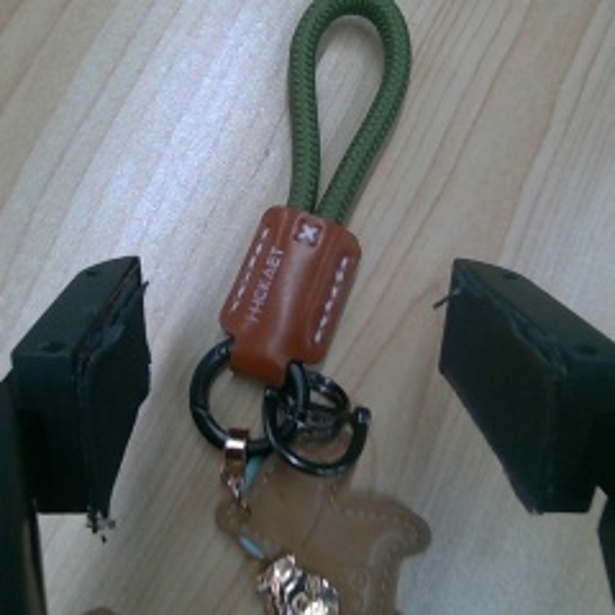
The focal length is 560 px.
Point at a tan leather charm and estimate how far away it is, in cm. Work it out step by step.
Location: (295, 275)
Opposite edges: (254, 379), (321, 218)
Span in pixels = sqrt((321 - 254)^2 + (379 - 218)^2) = 174 px
Physical span ≈ 4.1 cm
Distance from the camera = focal length * physical span / span in pixels = 560 * 4.1 / 174 = 13.2 cm
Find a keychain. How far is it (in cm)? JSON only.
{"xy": [331, 536], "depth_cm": 12.9}
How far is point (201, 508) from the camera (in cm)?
13.1
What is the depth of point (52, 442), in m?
0.076
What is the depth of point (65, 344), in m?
0.075
